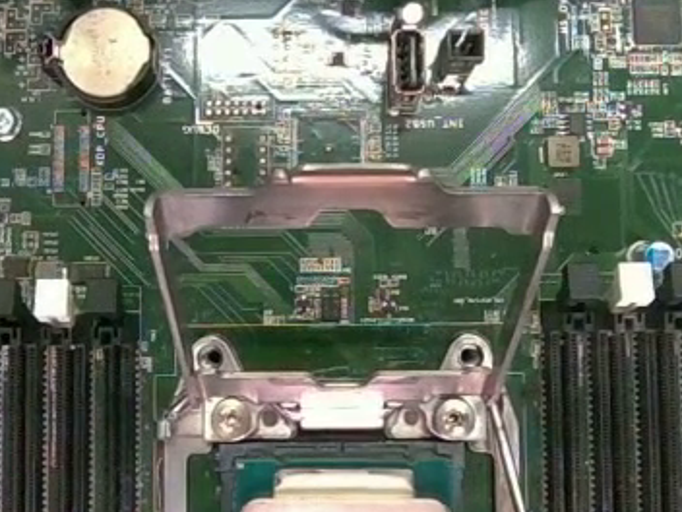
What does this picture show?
It shows a computer motherboard seen from above, with an open metal CPU socket frame between two banks of memory slots.
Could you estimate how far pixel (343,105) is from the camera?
0.171 m
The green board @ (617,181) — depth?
0.172 m
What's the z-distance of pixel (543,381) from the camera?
0.167 m
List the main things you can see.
Circuit board, coin battery, metal socket frame, processor, memory slots, USB port, screws.
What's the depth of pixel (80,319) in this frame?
0.155 m
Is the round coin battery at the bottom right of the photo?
No, it's at the top left.
